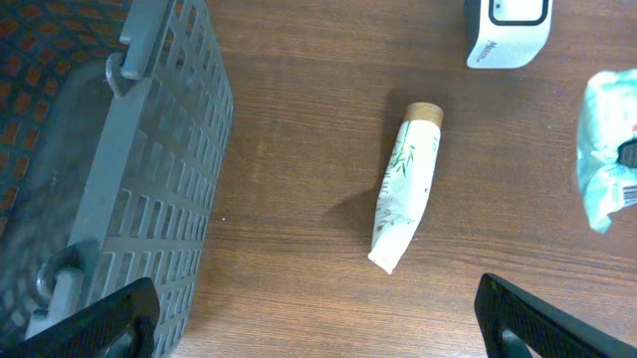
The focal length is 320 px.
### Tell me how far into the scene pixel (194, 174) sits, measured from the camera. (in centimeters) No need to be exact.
Looks like 32 cm.

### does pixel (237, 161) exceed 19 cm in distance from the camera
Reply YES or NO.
YES

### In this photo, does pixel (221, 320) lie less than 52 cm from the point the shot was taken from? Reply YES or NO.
YES

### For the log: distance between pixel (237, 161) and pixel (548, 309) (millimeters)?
My estimate is 407 mm.

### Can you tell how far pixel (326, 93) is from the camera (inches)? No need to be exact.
Looks like 18 in.

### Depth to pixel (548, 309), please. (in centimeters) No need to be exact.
7 cm or so.

